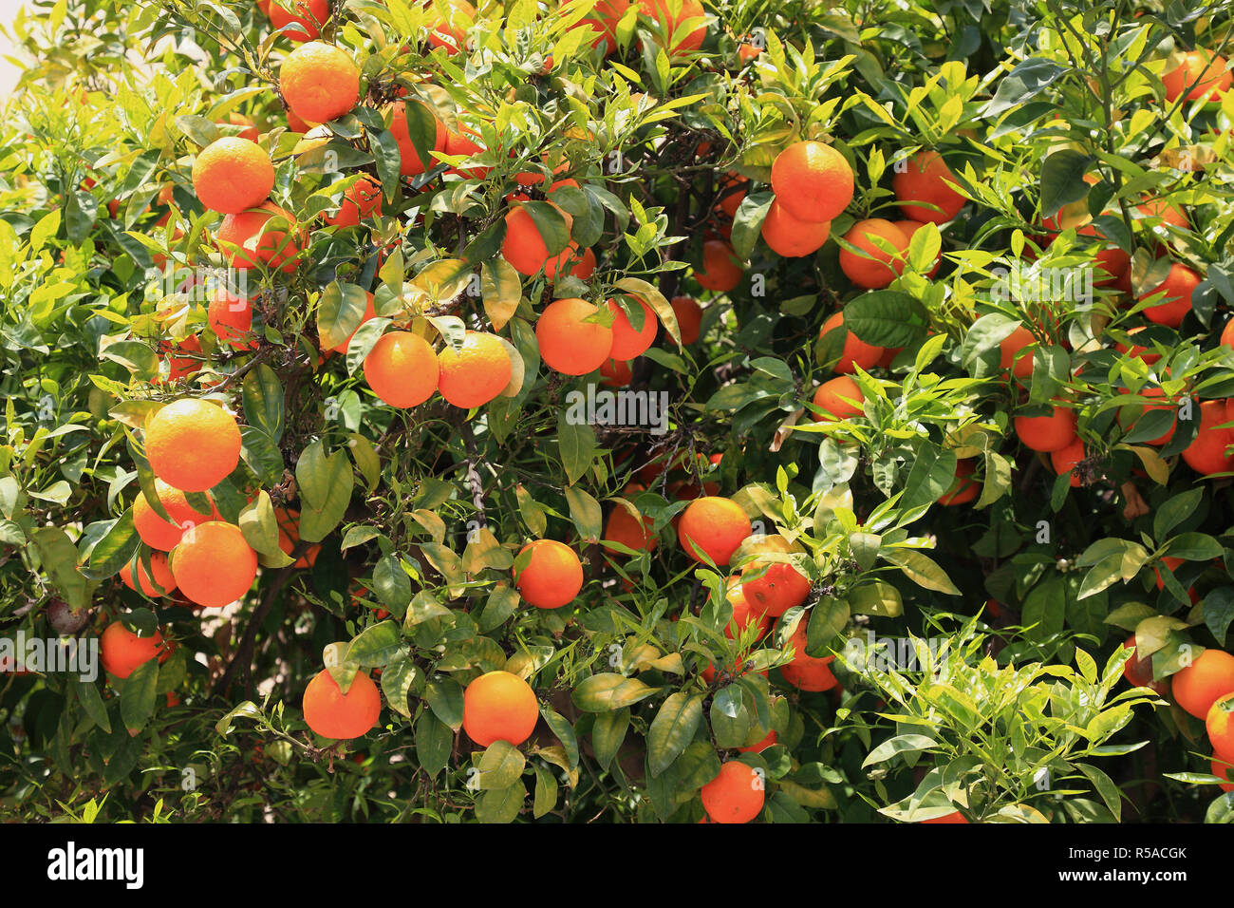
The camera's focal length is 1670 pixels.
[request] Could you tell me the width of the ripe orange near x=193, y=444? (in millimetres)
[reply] 72 mm.
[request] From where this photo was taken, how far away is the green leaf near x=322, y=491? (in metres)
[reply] 1.369 m.
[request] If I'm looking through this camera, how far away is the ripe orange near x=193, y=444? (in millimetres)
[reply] 1261 mm.
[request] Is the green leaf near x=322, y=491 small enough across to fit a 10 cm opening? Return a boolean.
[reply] True
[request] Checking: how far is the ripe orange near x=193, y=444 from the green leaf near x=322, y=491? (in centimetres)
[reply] 13.9 cm.
